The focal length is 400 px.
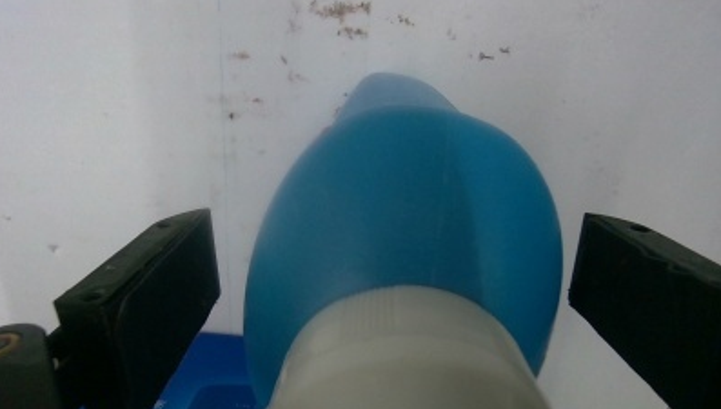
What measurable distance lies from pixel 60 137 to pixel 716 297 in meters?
0.280

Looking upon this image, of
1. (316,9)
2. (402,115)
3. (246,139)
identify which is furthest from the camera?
(246,139)

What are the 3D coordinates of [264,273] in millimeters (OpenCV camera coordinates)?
(-15, 11, 61)

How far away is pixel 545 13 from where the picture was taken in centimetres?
20.0

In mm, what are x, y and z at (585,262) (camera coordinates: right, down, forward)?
(51, 13, 90)

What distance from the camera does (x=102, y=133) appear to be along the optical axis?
0.715 ft

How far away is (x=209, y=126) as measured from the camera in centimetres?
21.7

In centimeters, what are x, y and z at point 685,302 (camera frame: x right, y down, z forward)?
(5.3, 1.6, 6.6)

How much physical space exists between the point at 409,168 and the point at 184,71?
19.4 centimetres

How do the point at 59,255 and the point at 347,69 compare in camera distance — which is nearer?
the point at 347,69

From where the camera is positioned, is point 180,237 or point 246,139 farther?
point 246,139

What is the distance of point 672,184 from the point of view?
0.745 feet

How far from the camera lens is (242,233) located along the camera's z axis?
0.771ft

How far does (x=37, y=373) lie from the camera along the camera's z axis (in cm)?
5.0

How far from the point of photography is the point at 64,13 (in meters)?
0.198

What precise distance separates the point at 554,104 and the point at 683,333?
173 millimetres

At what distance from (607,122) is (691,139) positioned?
49 mm

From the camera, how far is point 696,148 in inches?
8.71

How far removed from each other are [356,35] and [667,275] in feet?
0.573

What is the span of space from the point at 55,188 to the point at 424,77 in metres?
0.223

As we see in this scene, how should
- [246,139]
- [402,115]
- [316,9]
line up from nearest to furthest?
[402,115], [316,9], [246,139]

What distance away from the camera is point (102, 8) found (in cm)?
19.7
